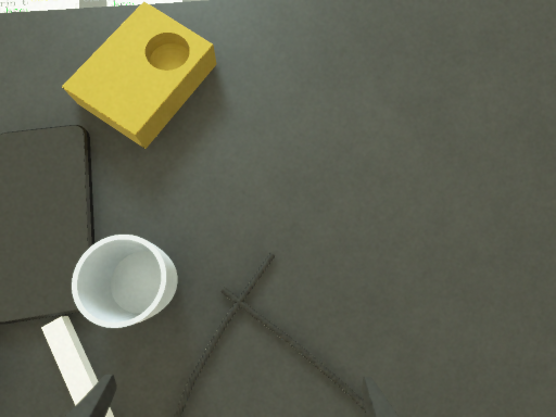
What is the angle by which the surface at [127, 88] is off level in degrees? 0
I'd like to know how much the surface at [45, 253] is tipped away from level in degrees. 0
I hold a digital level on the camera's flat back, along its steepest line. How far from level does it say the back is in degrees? 14
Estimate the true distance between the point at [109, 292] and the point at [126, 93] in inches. 5.7
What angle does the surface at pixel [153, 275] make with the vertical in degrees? 90
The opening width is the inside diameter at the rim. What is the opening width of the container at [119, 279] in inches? 1.9
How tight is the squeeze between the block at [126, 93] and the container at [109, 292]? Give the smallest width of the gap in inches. 3.0
